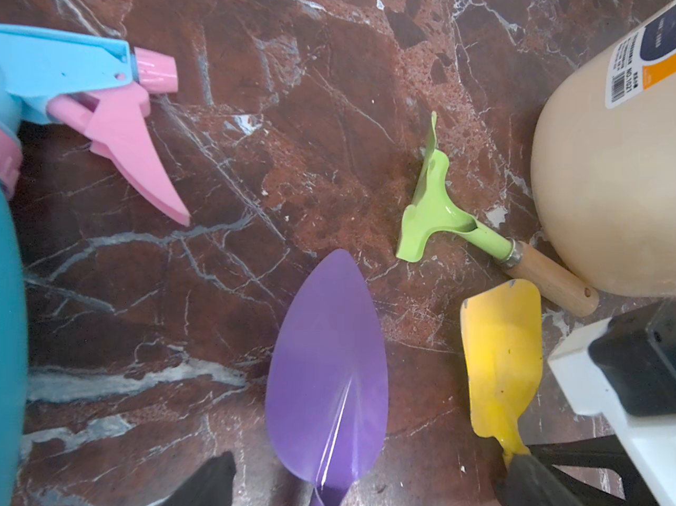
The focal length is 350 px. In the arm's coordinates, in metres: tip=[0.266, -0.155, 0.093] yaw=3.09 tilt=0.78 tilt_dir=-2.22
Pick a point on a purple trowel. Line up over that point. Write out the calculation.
Purple trowel: pixel (327, 364)
Where the gripper would land: (302, 427)
Error right in the picture ~ 0.012 m
Error up in the picture ~ 0.023 m
Picture right, in the arm's axes = (cos(yaw), sin(yaw)) = (cos(3.09), sin(3.09)) = (-0.999, 0.052)
Picture up, in the arm's axes = (-sin(yaw), cos(yaw)) = (-0.052, -0.999)
Move = error right * picture right + error up * picture up = 0.012 * (-0.999, 0.052) + 0.023 * (-0.052, -0.999) = (-0.013, -0.022) m
Goal = tip + move = (0.266, -0.155) + (-0.013, -0.022) = (0.253, -0.177) m
Distance to move = sqrt((-0.013)**2 + (-0.022)**2) = 0.026 m
Lined up to begin with (within 0.02 m)? 0.026 >= 0.02, so no
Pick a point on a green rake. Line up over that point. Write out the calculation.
Green rake: pixel (440, 211)
Where the gripper would land: (302, 427)
Error right in the picture ~ 0.089 m
Error up in the picture ~ 0.103 m
Picture right, in the arm's axes = (cos(yaw), sin(yaw)) = (cos(3.09), sin(3.09)) = (-0.999, 0.052)
Picture up, in the arm's axes = (-sin(yaw), cos(yaw)) = (-0.052, -0.999)
Move = error right * picture right + error up * picture up = 0.089 * (-0.999, 0.052) + 0.103 * (-0.052, -0.999) = (-0.094, -0.098) m
Goal = tip + move = (0.266, -0.155) + (-0.094, -0.098) = (0.172, -0.253) m
Distance to move = sqrt((-0.094)**2 + (-0.098)**2) = 0.136 m
Lined up to begin with (within 0.02 m)? 0.136 >= 0.02, so no
